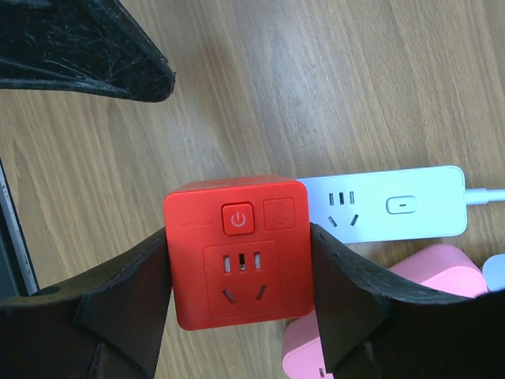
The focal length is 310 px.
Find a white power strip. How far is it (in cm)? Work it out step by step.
Pixel: (413, 203)
Edges: (382, 171), (388, 240)
Apparent size = sqrt((388 - 382)^2 + (240 - 171)^2) = 69 px
Physical size: about 4.3 cm
Depth = focal length * physical size / apparent size = 310 * 4.3 / 69 = 19.3 cm
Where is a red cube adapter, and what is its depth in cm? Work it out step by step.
Pixel: (239, 232)
Edges: (169, 258), (310, 242)
Apparent size = sqrt((310 - 169)^2 + (258 - 242)^2) = 142 px
Physical size: about 5.8 cm
Depth = focal length * physical size / apparent size = 310 * 5.8 / 142 = 12.7 cm
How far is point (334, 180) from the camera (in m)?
0.197
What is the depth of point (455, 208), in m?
0.187
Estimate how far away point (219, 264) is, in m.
0.128
